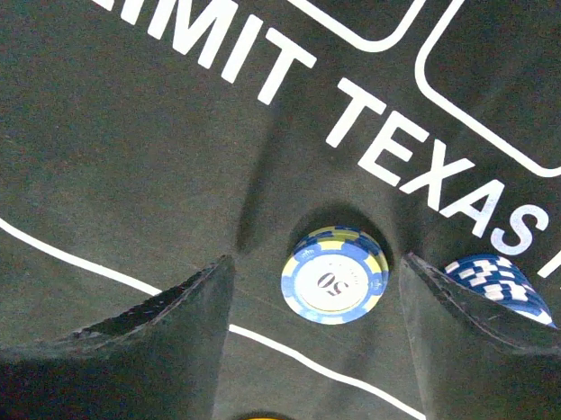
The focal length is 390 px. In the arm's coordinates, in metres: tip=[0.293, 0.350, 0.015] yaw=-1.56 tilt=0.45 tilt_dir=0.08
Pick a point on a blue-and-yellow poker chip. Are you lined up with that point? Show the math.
Blue-and-yellow poker chip: pixel (334, 274)
Spot straight below the gripper: (315, 262)
Gap right in the image ≈ 0.008 m
Gap up in the image ≈ -0.004 m
Image right, in the arm's axes = (cos(yaw), sin(yaw)) = (cos(-1.56), sin(-1.56)) = (0.011, -1.000)
Image up, in the arm's axes = (-sin(yaw), cos(yaw)) = (1.000, 0.011)
Move = gap right * image right + gap up * image up = 0.008 * (0.011, -1.000) + (-0.004) * (1.000, 0.011) = (-0.004, -0.008) m
Goal = tip + move = (0.293, 0.350) + (-0.004, -0.008) = (0.289, 0.342) m
Length of the move = sqrt((-0.004)^2 + (-0.008)^2) = 0.009 m
Lined up (within 0.02 m)? 0.009 < 0.02, so yes
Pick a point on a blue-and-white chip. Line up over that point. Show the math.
Blue-and-white chip: pixel (494, 280)
Spot straight below the gripper: (315, 262)
Gap right in the image ≈ 0.066 m
Gap up in the image ≈ -0.002 m
Image right, in the arm's axes = (cos(yaw), sin(yaw)) = (cos(-1.56), sin(-1.56)) = (0.011, -1.000)
Image up, in the arm's axes = (-sin(yaw), cos(yaw)) = (1.000, 0.011)
Move = gap right * image right + gap up * image up = 0.066 * (0.011, -1.000) + (-0.002) * (1.000, 0.011) = (-0.001, -0.066) m
Goal = tip + move = (0.293, 0.350) + (-0.001, -0.066) = (0.292, 0.284) m
Length of the move = sqrt((-0.001)^2 + (-0.066)^2) = 0.066 m
Lined up to begin with (within 0.02 m)? 0.066 >= 0.02, so no
